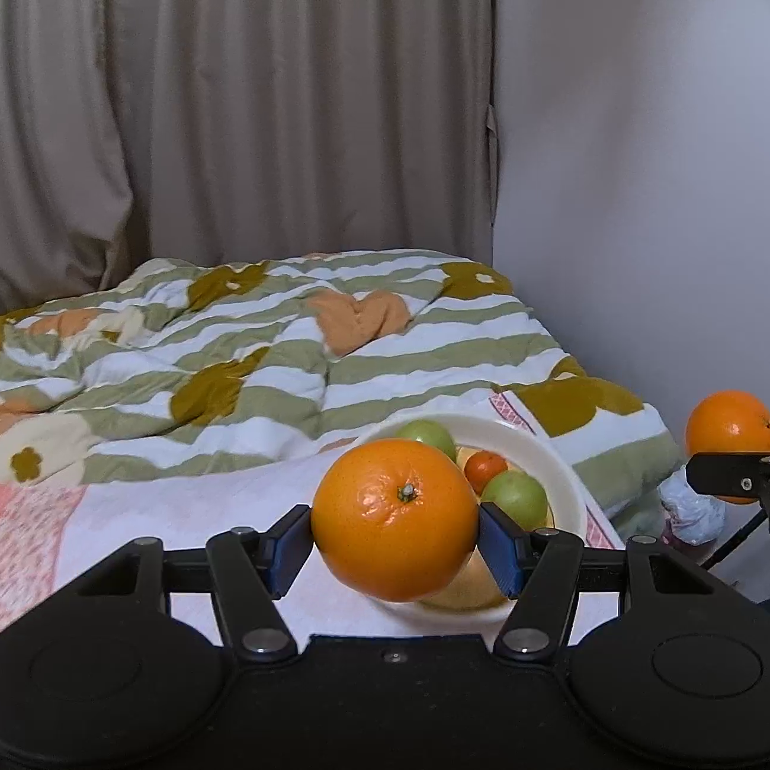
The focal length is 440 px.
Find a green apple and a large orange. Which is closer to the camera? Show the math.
Green apple: at (517, 493), depth ≈ 31.1 cm
Large orange: at (392, 509), depth ≈ 13.0 cm
Depths: 13.0 < 31.1
Answer: large orange
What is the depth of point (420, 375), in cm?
81.5
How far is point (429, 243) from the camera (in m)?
1.480
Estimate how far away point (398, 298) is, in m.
0.962
